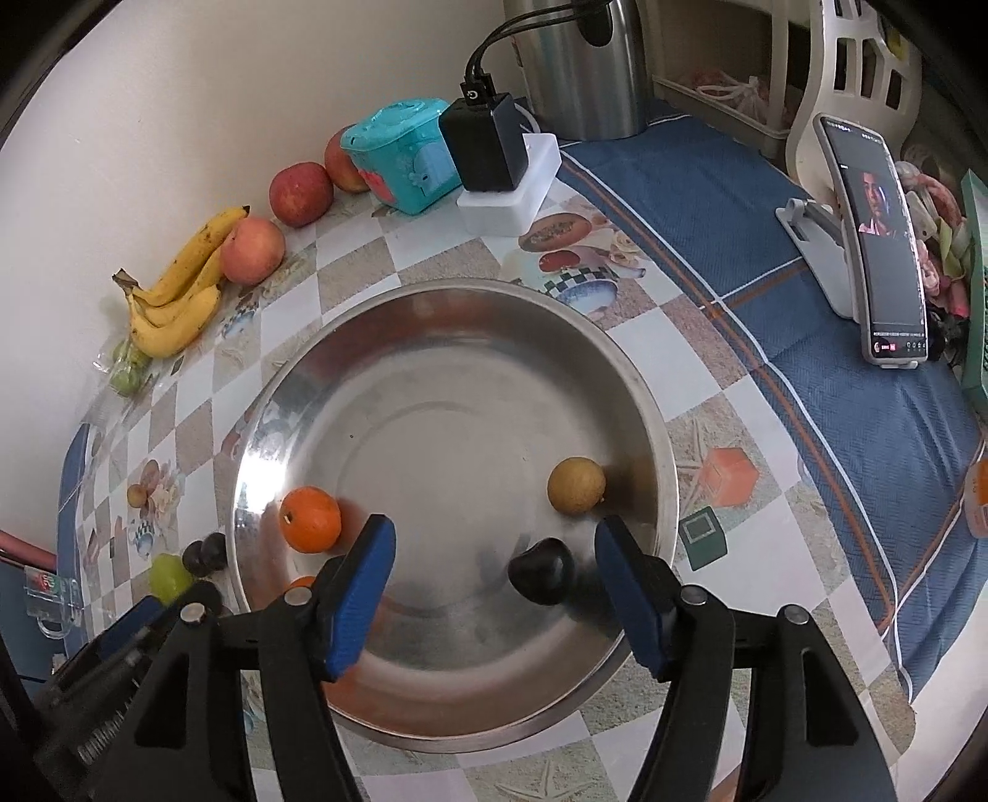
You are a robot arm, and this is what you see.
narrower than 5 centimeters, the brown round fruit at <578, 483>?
Yes.

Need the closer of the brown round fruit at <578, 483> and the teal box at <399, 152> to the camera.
The brown round fruit.

